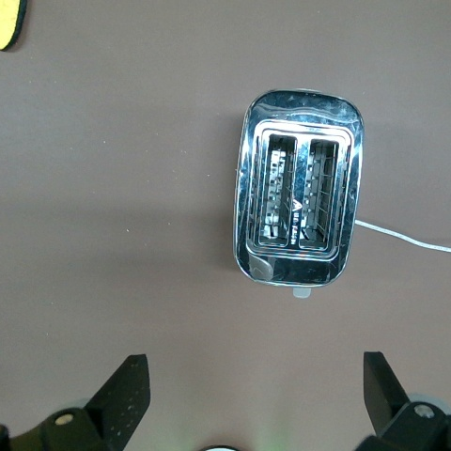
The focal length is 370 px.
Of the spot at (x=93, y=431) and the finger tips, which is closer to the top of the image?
the finger tips
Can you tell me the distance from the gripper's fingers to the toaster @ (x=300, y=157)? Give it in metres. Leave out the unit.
0.325
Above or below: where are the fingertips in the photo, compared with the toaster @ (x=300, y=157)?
below
